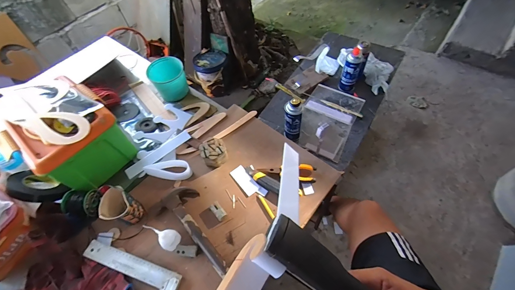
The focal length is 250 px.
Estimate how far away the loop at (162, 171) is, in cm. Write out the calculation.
Endpoints: (143, 170), (192, 170)
Physical size ≈ 13.7 cm
Size in the image = 192 − 143 = 49 px
Distance = focal length × physical size / size in the image = 250 × 13.7 / 49 = 69.9 cm
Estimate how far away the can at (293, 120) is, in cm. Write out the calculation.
Endpoints: (293, 98), (293, 141)
Physical size ≈ 15.6 cm
Size in the image = 141 − 98 = 43 px
Distance = focal length × physical size / size in the image = 250 × 15.6 / 43 = 90.7 cm
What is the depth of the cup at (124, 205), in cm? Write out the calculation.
Endpoints: (98, 209), (145, 210)
Physical size ≈ 11.8 cm
Size in the image = √((145 − 98)² + (210 − 209)²) = 47 px
Distance = focal length × physical size / size in the image = 250 × 11.8 / 47 = 62.8 cm
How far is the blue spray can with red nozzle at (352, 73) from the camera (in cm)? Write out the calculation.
Endpoints: (357, 46), (343, 92)
Physical size ≈ 19.9 cm
Size in the image = √((357 − 343)² + (92 − 46)²) = 48 px
Distance = focal length × physical size / size in the image = 250 × 19.9 / 48 = 103.6 cm
